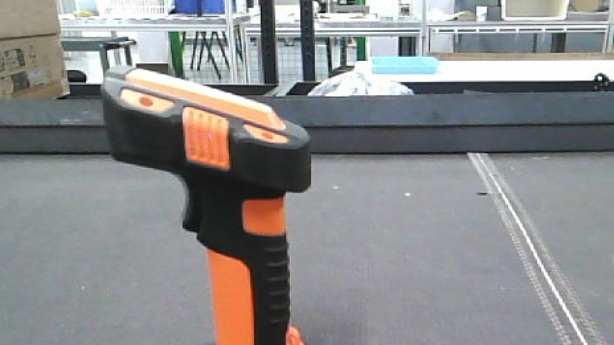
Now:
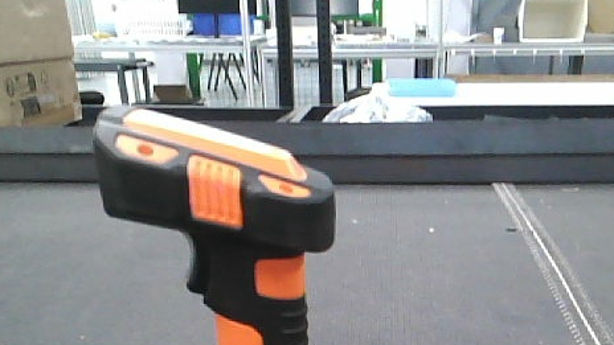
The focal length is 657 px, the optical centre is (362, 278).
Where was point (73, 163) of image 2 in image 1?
[64, 135]
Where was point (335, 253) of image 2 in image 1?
[316, 213]
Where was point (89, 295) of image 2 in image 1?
[86, 253]
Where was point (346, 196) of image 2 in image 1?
[327, 164]
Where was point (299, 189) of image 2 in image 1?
[279, 136]
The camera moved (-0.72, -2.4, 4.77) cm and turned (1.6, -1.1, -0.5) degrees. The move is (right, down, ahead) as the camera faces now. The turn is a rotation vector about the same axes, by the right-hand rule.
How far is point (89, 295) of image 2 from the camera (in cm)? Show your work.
Match in image 1: (86, 253)
Lens distortion: small
Without the rotation = (86, 253) rotated by (-1.6, 1.1, 0.5) degrees = (101, 269)
Disparity in y = 269 - 295 = -26 px
Pixels from centre = 269 - 278 = -9 px
Depth = (focal length * move down - pixels from centre * move ahead) / disparity = (657 * (-2.4) - (-9) * 4.77) / (-26) = (-1576.8 - (-42.93)) / (-26) = -1533.87 / (-26) = 59.0 cm
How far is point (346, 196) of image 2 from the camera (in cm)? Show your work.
Match in image 1: (327, 164)
Lens distortion: small
Without the rotation = (327, 164) rotated by (-1.6, 1.1, 0.5) degrees = (341, 183)
Disparity in y = 183 - 196 = -13 px
Pixels from centre = 183 - 278 = -95 px
Depth = (focal length * move down - pixels from centre * move ahead) / disparity = (657 * (-2.4) - (-95) * 4.77) / (-13) = (-1576.8 - (-453.15)) / (-13) = -1123.65 / (-13) = 86.4 cm
